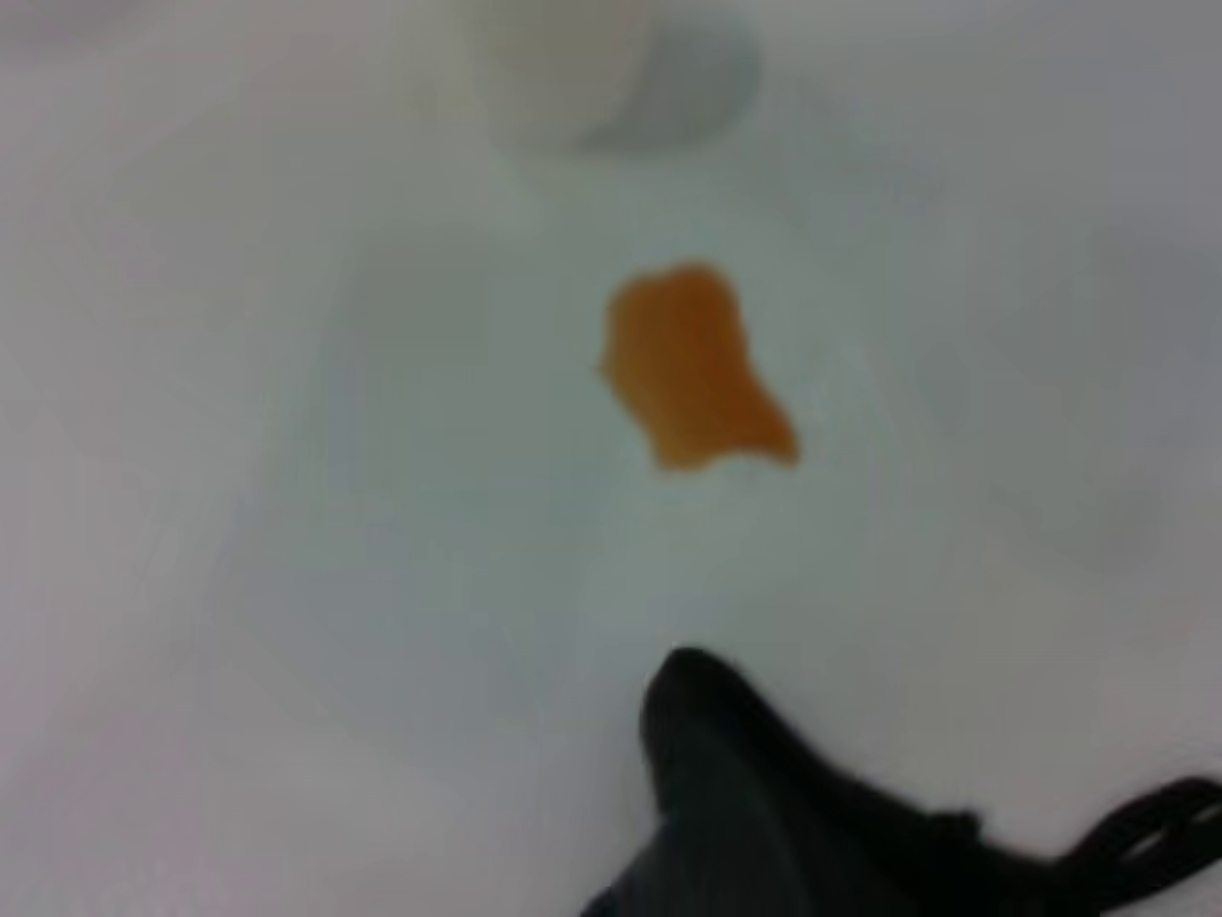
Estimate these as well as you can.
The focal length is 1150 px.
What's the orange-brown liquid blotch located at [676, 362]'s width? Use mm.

32 millimeters.

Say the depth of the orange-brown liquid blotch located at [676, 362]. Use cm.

27.2 centimeters.

